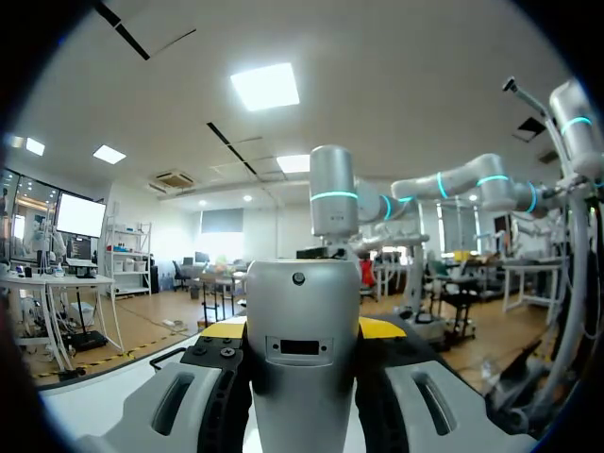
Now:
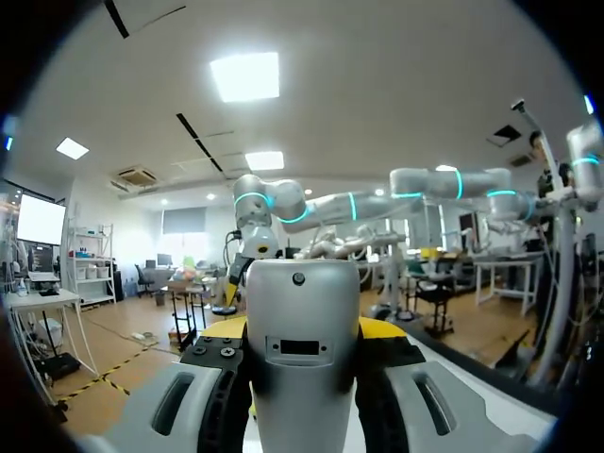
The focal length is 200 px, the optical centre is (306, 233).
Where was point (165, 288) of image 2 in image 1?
[197, 279]
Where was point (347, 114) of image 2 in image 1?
[368, 116]
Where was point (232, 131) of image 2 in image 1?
[261, 137]
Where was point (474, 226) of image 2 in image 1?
[507, 229]
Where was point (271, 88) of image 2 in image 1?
[290, 96]
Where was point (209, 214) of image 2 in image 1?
[247, 215]
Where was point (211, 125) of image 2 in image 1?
[240, 132]
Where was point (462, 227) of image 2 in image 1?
[497, 230]
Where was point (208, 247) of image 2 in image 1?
[245, 247]
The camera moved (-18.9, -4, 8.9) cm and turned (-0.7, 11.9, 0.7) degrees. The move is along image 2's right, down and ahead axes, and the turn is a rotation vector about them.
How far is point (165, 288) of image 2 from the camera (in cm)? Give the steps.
Same point in image 1: (197, 279)
Lens distortion: too large to triangulate
Depth by eye ~ 162.7 cm
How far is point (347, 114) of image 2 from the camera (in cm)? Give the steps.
Same point in image 1: (368, 116)
Lens distortion: too large to triangulate
Depth by eye ~ 206.0 cm
